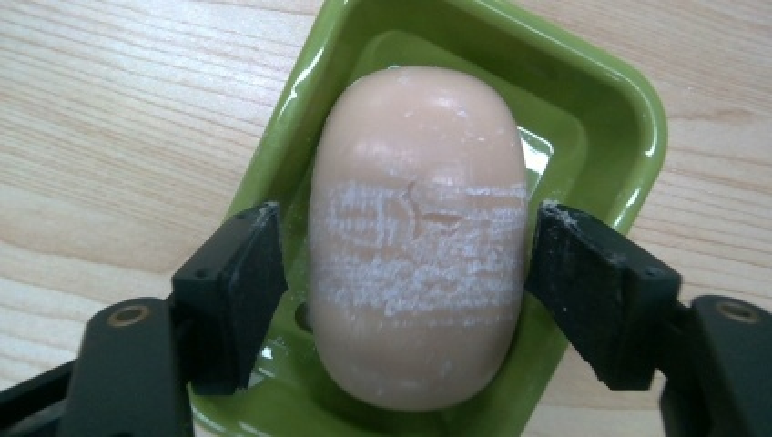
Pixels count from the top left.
Would you mind estimating how wide the tan oval soap bar is?
(A) 12.7 centimeters
(B) 6.2 centimeters
(C) 8.9 centimeters
(D) 4.4 centimeters
Answer:
D
Estimate how far from the lens the glossy green soap dish is.
(A) 5.4 centimeters
(B) 10.7 centimeters
(C) 1.3 centimeters
(D) 2.7 centimeters
Answer:
B
real length of the tan oval soap bar?
(A) 40.2 centimeters
(B) 12.5 centimeters
(C) 22.5 centimeters
(D) 7.0 centimeters
Answer:
D
I want to know how far the tan oval soap bar is from the camera.
(A) 7.5 centimeters
(B) 5.1 centimeters
(C) 2.4 centimeters
(D) 3.5 centimeters
Answer:
A
